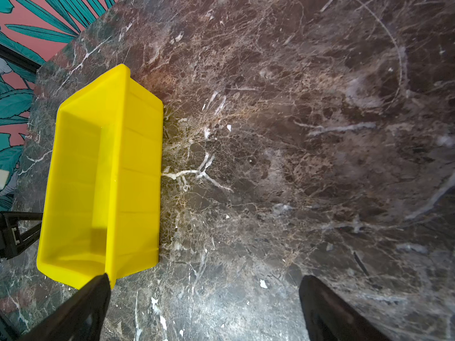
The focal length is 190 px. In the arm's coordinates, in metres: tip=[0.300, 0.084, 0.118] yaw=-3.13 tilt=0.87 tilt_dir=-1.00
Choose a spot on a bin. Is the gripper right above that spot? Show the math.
Bin: at (138, 177)
Where the gripper would land: (263, 255)
Gap right in the picture ≈ -0.128 m
Gap up in the picture ≈ 0.075 m
Picture right, in the arm's axes = (cos(yaw), sin(yaw)) = (cos(-3.13), sin(-3.13)) = (-1.000, -0.012)
Picture up, in the arm's axes = (-sin(yaw), cos(yaw)) = (0.012, -1.000)
Move = gap right × picture right + gap up × picture up = -0.128 × (-1.000, -0.012) + 0.075 × (0.012, -1.000) = (0.129, -0.073) m
Target = tip + move = (0.300, 0.084) + (0.129, -0.073) = (0.429, 0.011) m
Length of the move = √(0.129² + (-0.073)²) = 0.148 m
Lined up (within 0.02 m)? 0.148 ≥ 0.02, so no
